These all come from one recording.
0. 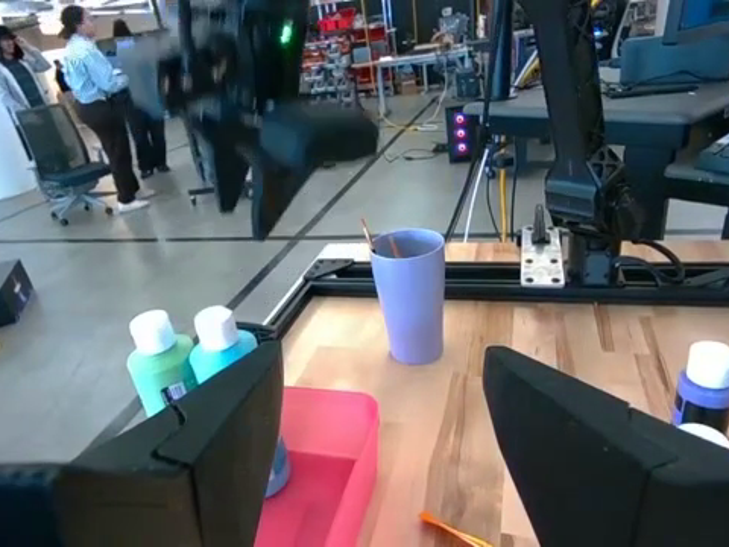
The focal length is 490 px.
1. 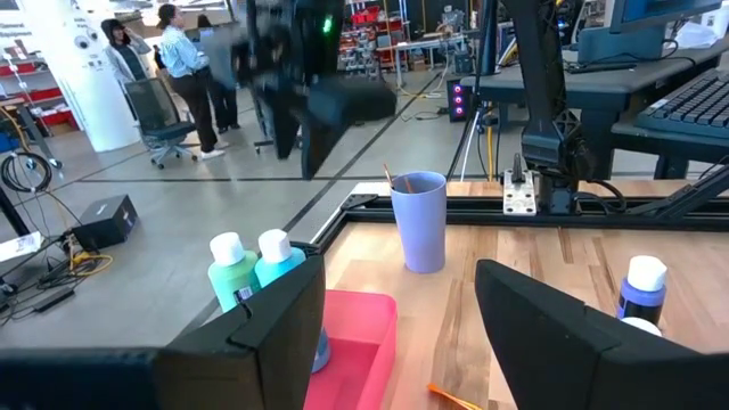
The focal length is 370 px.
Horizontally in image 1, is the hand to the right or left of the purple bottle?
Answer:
left
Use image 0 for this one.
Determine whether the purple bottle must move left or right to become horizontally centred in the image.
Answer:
left
